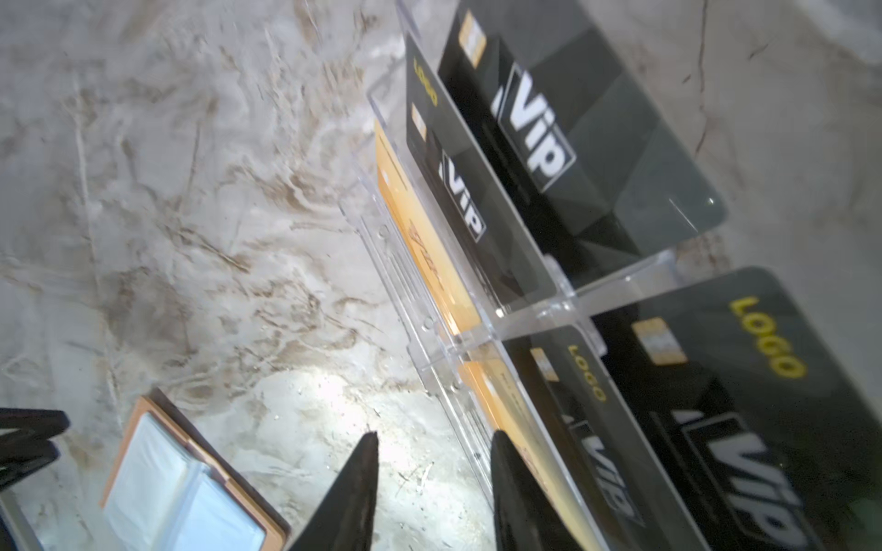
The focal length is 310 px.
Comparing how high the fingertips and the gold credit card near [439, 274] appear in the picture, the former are lower.
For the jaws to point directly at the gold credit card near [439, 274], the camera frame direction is up.
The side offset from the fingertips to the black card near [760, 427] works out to 6.7 cm right.
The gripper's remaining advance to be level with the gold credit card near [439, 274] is 6.1 cm.
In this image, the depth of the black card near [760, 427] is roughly 6.4 cm.
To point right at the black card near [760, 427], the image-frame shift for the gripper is up.
